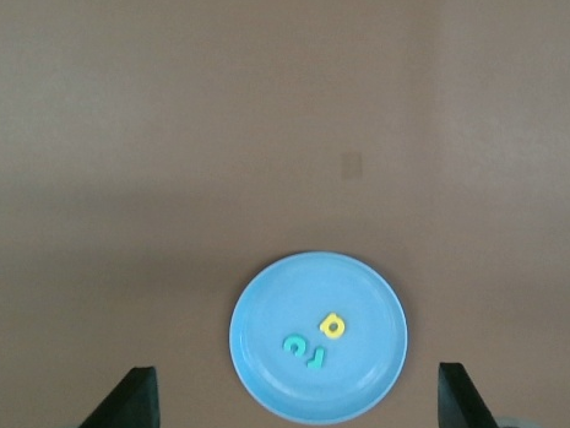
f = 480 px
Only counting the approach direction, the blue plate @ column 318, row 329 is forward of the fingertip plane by 37.7 cm.
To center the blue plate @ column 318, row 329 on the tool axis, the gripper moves 0.5 cm left and 12.5 cm down.
